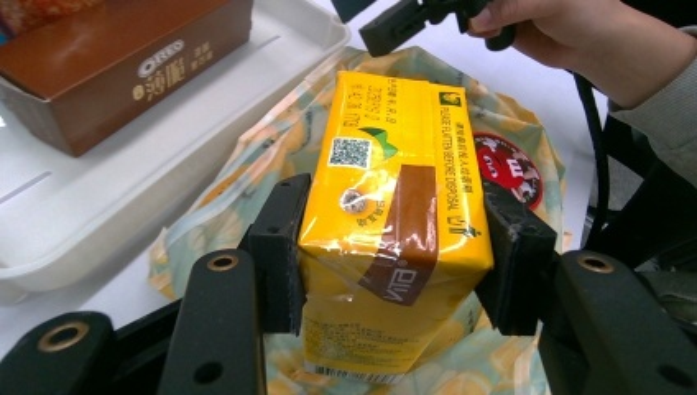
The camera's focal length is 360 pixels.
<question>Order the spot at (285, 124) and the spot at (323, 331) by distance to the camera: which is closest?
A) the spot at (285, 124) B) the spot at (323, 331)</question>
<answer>B</answer>
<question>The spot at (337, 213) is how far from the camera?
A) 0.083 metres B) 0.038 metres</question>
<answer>A</answer>
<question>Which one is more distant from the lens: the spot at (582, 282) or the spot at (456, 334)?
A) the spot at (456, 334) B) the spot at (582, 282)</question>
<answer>A</answer>
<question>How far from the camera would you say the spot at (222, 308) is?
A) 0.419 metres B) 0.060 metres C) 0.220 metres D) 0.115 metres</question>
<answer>B</answer>
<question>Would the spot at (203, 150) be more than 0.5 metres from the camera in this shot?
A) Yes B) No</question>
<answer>B</answer>
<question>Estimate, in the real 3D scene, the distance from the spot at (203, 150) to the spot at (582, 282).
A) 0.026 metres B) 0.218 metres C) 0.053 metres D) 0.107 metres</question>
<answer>B</answer>
